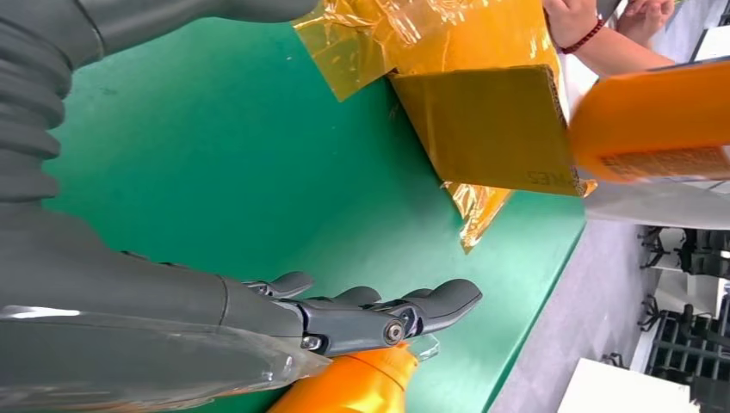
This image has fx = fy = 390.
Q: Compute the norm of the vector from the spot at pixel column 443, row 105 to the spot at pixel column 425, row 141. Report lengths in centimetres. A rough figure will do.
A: Around 5 cm.
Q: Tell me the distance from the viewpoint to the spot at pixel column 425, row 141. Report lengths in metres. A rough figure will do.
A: 0.34 m.
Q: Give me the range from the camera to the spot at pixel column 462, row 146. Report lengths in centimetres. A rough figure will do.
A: It's about 31 cm away.
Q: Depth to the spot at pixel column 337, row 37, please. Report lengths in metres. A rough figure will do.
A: That's 0.28 m.
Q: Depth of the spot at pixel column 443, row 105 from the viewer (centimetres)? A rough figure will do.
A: It's about 29 cm away.
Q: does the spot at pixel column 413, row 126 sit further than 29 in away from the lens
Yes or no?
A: No
